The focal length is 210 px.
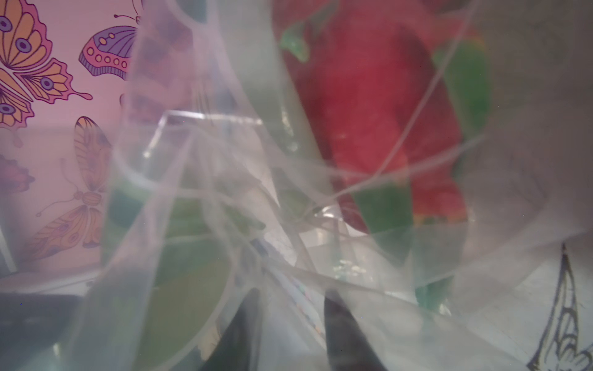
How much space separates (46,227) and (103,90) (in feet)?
1.061

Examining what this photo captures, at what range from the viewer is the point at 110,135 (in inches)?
19.76

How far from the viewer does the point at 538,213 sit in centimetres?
10.4

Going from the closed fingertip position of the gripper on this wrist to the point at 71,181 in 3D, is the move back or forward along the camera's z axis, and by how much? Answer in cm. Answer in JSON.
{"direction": "forward", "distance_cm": 38.8}

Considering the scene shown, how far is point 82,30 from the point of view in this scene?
428 mm

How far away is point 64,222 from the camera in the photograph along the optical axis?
0.495m

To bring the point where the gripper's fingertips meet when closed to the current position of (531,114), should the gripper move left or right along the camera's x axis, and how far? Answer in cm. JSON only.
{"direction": "right", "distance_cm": 11.1}

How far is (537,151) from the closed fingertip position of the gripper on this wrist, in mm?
132

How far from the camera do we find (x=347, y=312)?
0.077 metres

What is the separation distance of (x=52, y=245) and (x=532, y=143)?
2.640ft

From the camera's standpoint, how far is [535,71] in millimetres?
92

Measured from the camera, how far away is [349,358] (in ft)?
0.198

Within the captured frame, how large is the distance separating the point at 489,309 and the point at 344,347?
0.122 meters

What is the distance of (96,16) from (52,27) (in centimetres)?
7.8

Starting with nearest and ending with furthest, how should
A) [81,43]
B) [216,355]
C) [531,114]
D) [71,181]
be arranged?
[216,355] < [531,114] < [81,43] < [71,181]

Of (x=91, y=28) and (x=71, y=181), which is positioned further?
(x=71, y=181)

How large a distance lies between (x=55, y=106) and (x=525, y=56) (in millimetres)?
696

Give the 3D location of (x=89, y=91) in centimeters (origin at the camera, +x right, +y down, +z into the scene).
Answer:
(-44.6, -18.6, 45.9)

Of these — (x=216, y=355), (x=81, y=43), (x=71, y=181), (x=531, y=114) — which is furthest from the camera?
(x=71, y=181)

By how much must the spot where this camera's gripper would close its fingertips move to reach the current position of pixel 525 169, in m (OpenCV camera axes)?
(0.116, -0.056, 0.008)

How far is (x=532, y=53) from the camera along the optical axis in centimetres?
9.1

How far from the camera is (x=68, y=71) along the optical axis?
1.416 feet

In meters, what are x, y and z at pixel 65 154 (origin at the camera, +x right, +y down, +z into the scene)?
(-0.504, -0.057, 0.464)

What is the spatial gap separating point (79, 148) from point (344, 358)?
0.660 metres

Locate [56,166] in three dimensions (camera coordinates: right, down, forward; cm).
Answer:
(-52.0, -3.2, 46.1)

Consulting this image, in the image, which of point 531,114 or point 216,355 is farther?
point 531,114
